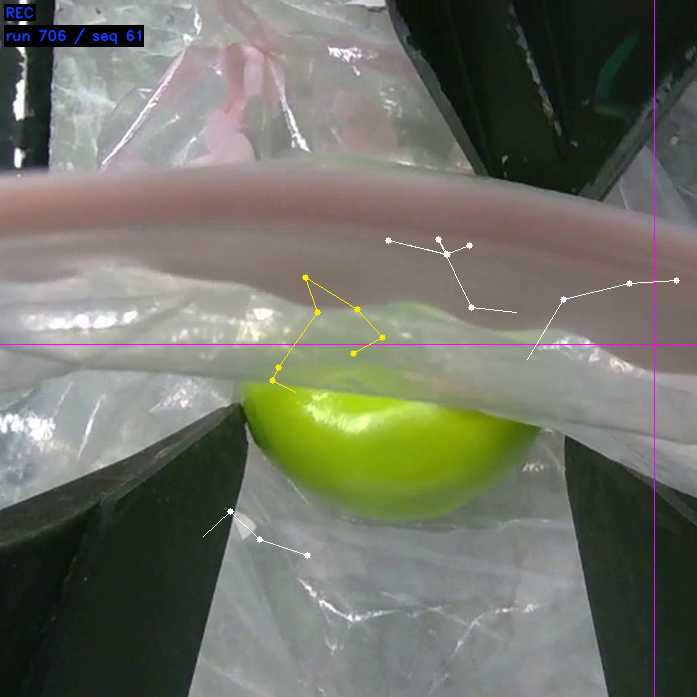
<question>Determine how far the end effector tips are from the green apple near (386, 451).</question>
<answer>0.3 in.</answer>
